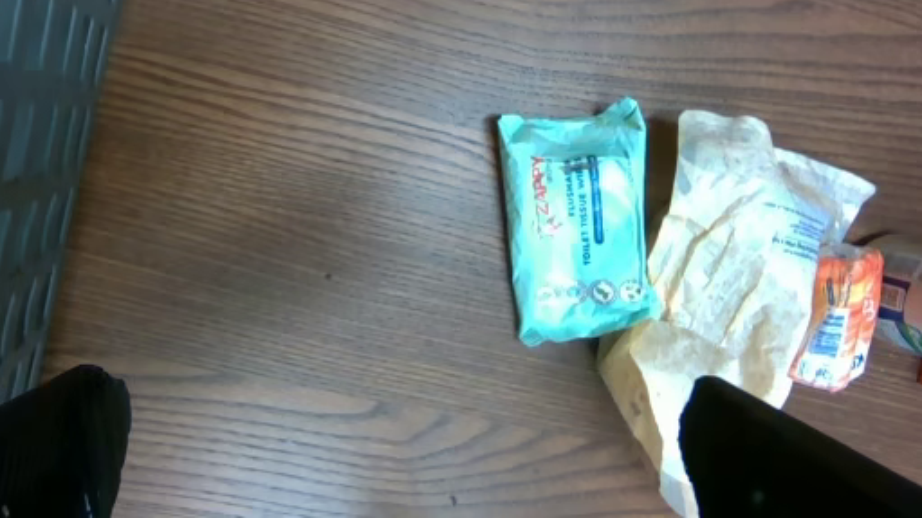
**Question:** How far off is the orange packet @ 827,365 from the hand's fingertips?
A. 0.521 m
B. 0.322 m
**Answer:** B. 0.322 m

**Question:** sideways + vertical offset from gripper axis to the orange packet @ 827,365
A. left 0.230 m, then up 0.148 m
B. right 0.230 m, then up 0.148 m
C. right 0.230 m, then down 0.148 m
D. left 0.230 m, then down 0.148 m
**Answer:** C. right 0.230 m, then down 0.148 m

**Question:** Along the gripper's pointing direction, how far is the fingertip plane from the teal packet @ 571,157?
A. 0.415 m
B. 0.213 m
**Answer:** B. 0.213 m

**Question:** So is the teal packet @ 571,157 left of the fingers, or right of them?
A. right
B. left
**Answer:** A. right

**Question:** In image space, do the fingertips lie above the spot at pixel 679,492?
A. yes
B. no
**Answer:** A. yes

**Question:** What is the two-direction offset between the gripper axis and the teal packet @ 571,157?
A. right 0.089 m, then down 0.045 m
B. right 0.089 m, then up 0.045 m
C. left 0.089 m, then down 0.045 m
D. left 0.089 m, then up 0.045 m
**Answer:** A. right 0.089 m, then down 0.045 m

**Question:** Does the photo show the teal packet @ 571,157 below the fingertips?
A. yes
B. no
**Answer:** B. no

